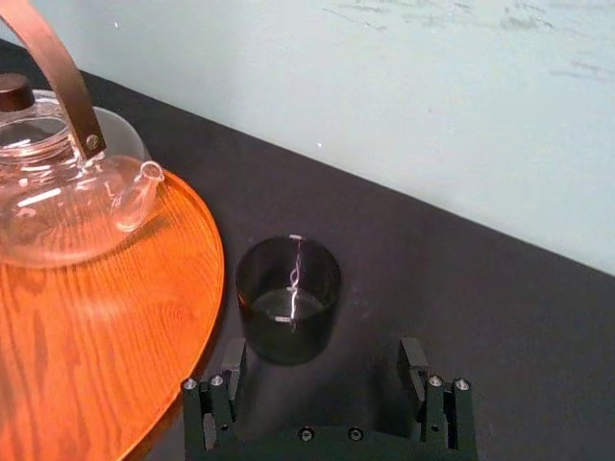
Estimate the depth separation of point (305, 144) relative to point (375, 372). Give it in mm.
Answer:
170 mm
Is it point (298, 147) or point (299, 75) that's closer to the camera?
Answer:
Point (299, 75)
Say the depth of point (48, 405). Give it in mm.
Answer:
219 mm
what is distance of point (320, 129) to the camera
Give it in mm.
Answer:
397 mm
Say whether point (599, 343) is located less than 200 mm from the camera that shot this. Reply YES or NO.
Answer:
NO
